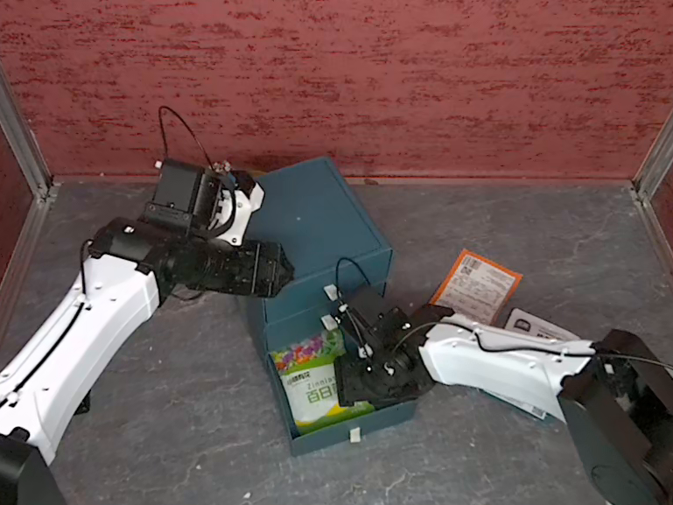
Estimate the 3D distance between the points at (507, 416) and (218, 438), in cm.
42.3
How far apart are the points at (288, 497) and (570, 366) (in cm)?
47.6
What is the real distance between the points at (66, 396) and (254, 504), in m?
0.455
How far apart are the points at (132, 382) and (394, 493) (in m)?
0.420
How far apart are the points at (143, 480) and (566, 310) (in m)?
0.717
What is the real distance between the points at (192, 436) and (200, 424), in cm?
1.9
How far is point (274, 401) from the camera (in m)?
0.947
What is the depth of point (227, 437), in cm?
91.2
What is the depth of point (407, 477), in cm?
87.7
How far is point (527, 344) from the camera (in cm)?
58.4
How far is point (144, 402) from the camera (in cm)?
94.7
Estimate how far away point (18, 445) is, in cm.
43.5
